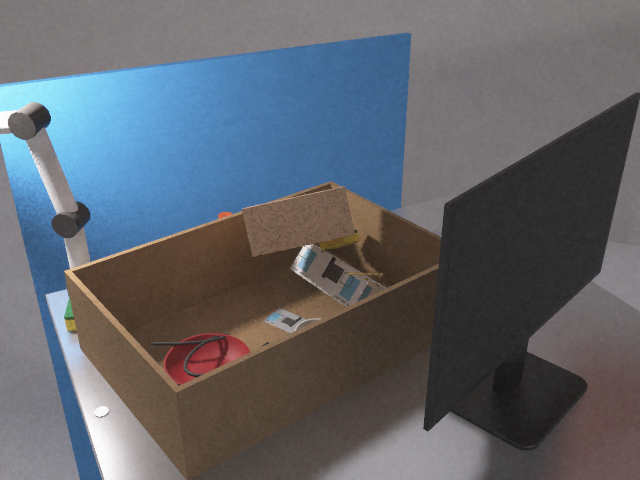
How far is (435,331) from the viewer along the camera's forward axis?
87.9cm

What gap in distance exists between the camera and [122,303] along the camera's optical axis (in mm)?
1316

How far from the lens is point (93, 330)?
1.192 meters

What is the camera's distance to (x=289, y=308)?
55.77 inches

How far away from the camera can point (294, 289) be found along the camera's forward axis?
147.7cm

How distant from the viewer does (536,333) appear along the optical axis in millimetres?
1348

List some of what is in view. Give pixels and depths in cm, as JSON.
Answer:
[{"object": "box", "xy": [333, 276], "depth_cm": 138.0}]

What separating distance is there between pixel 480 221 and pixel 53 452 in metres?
1.978

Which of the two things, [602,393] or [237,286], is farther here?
[237,286]

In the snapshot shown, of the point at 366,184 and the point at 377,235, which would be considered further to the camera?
the point at 366,184

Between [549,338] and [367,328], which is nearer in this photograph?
[367,328]

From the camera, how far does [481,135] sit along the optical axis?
356.7 centimetres

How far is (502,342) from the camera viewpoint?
3.460 ft

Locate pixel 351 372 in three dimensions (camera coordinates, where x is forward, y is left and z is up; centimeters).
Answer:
(118.9, -5.3, -22.3)

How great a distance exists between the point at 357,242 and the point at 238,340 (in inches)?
15.09

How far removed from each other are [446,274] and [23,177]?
114.3cm

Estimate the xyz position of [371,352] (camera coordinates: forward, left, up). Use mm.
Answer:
(1203, -88, -192)

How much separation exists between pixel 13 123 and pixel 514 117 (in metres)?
2.693
